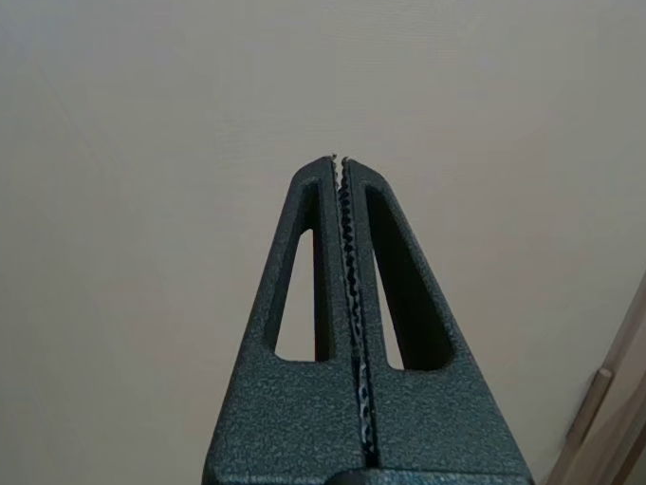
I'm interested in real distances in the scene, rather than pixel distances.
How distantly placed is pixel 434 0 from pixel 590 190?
0.230 metres

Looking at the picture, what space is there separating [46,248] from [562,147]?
0.486 meters

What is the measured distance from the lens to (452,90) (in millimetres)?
514

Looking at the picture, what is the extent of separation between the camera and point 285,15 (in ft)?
1.554

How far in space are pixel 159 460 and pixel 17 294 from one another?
275 mm

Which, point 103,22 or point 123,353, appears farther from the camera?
point 123,353

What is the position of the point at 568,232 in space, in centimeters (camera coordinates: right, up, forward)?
(23.0, 1.1, 59.2)

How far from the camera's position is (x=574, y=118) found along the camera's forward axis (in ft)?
1.744

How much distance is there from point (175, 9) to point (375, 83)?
172 millimetres

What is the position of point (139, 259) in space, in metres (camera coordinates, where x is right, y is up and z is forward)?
(-0.179, -0.016, 0.585)

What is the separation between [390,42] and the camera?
49.0 centimetres

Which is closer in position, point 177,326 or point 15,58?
point 15,58

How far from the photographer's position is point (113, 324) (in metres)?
0.624

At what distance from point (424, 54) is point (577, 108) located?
0.142 metres

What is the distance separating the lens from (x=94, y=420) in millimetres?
696

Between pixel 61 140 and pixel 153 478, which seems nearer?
pixel 61 140

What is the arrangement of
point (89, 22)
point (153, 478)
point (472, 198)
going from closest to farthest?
1. point (89, 22)
2. point (472, 198)
3. point (153, 478)

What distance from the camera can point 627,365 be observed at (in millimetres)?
666

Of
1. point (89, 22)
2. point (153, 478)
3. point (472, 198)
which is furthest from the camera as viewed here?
point (153, 478)

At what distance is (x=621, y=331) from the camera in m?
0.658

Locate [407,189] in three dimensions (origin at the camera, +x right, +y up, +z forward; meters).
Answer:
(0.075, 0.049, 0.560)

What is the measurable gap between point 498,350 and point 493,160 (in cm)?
22.3

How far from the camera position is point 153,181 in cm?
54.3
